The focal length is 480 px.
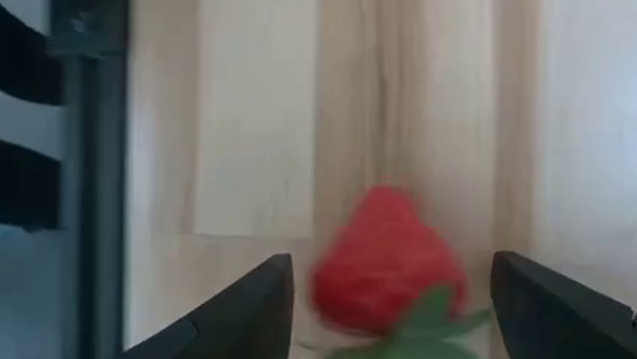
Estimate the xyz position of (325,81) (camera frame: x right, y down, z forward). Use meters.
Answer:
(0.002, -0.025, 0.123)

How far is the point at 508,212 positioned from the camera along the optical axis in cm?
10.9

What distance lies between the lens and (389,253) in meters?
0.094

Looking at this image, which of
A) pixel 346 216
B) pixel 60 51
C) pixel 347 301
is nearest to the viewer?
pixel 347 301

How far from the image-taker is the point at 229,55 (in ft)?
0.430

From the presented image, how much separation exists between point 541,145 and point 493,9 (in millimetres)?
34

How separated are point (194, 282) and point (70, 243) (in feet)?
0.126

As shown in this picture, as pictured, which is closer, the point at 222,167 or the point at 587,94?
the point at 587,94

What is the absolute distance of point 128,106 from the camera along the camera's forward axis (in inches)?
5.49

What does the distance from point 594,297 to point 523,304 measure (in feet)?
0.045

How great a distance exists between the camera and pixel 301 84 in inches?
4.92

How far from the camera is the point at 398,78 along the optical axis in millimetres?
118

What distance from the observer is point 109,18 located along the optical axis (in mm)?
137

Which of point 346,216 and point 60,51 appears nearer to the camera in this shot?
point 346,216

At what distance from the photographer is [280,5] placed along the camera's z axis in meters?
0.127

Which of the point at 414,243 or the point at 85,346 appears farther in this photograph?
the point at 85,346

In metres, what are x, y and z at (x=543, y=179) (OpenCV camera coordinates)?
(0.052, 0.000, 0.108)

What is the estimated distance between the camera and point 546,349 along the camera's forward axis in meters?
0.079

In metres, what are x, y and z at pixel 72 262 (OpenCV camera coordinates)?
(-0.069, 0.023, 0.139)

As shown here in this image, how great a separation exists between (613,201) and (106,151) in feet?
0.428

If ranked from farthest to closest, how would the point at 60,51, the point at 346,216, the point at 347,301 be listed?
1. the point at 60,51
2. the point at 346,216
3. the point at 347,301

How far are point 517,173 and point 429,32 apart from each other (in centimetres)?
4.0

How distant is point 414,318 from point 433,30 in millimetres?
68
